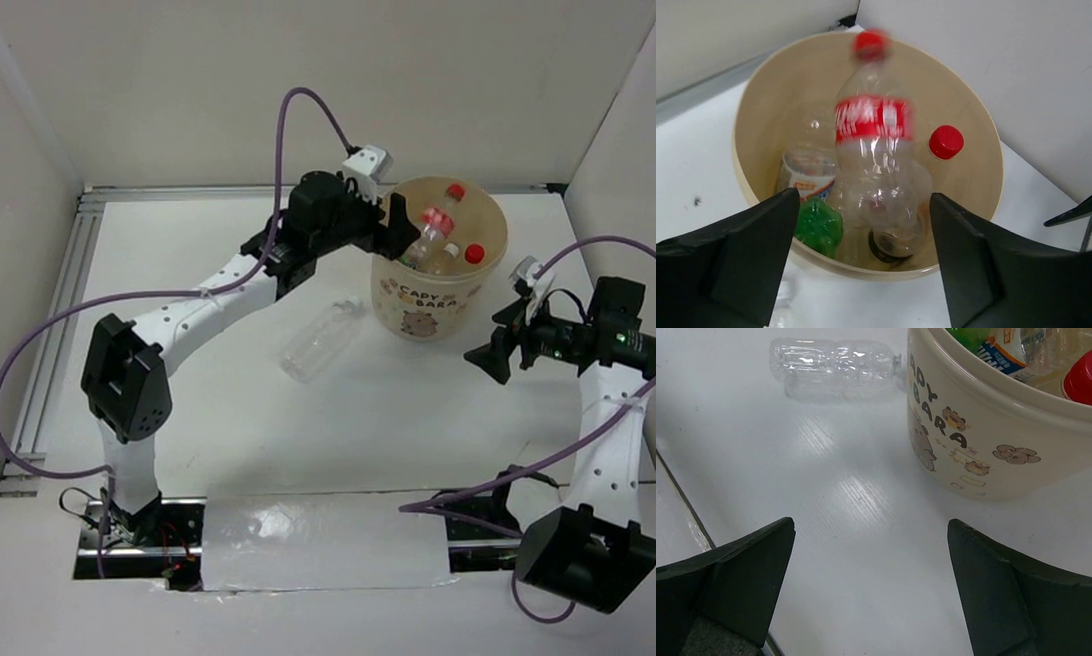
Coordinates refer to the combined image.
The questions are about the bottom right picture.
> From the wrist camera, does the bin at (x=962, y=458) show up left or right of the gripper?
Looks like right.
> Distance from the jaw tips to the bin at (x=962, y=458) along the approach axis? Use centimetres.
About 9.5 centimetres.
